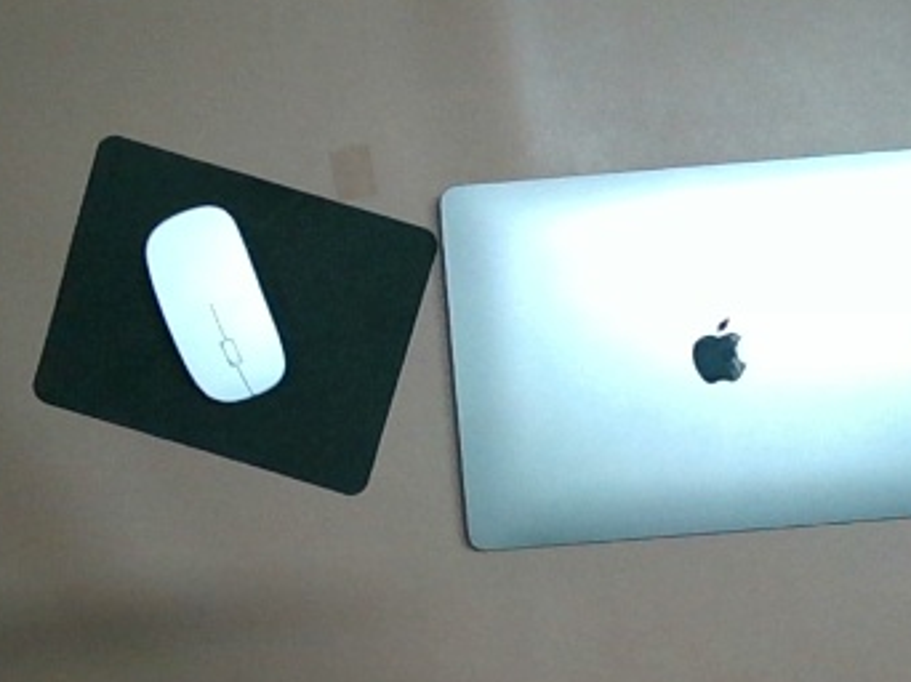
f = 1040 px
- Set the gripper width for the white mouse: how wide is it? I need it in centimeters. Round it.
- 6 cm
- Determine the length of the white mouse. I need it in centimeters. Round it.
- 11 cm
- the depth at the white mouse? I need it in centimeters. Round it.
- 58 cm
